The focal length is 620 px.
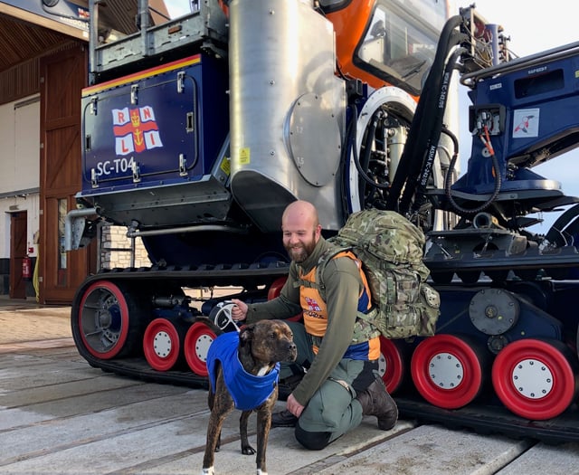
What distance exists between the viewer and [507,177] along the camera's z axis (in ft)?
13.1

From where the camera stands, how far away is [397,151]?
5.15 meters

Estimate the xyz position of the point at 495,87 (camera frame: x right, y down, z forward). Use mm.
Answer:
(1366, -997, 4094)

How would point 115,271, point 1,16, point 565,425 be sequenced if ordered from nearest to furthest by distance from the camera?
point 565,425 < point 115,271 < point 1,16

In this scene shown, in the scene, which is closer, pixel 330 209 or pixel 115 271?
pixel 330 209

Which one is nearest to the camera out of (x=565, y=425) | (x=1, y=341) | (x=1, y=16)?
(x=565, y=425)

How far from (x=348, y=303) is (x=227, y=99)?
2.27m

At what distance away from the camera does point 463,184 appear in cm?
415

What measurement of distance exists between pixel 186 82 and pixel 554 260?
290cm

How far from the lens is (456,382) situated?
12.1 ft

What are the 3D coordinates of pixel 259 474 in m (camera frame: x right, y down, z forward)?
(-0.13, 1.04, 2.72)

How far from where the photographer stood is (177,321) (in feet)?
16.9

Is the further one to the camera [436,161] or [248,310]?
[436,161]

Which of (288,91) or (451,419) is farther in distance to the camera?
(288,91)

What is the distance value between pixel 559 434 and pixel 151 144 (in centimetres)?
352

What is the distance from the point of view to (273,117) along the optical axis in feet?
13.7

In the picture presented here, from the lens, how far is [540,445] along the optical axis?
332cm

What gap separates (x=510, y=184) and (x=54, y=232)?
12.1 metres

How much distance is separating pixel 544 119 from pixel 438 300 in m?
1.37

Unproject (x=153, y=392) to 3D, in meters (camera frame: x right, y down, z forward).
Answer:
(-1.05, 1.19, 4.73)

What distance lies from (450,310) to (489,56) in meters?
2.30

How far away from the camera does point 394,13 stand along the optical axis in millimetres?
5266

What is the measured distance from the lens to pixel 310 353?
3730mm
